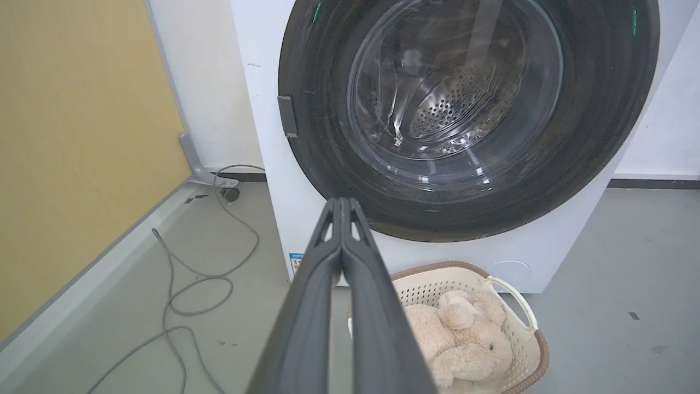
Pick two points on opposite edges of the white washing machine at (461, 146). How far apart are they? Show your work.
Actual size ≈ 55.0 cm
Edge pixels: (260, 146), (625, 146)
Apparent size = 625 − 260 = 365 px
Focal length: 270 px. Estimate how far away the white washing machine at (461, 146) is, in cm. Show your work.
Depth = focal length × actual size / apparent size = 270 × 55.0 / 365 = 40.7 cm
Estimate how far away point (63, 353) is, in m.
0.573
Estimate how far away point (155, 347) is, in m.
0.588
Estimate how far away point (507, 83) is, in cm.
40.9
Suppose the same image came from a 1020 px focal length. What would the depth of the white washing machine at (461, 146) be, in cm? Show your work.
Depth = focal length × actual size / apparent size = 1020 × 55.0 / 365 = 153.7 cm
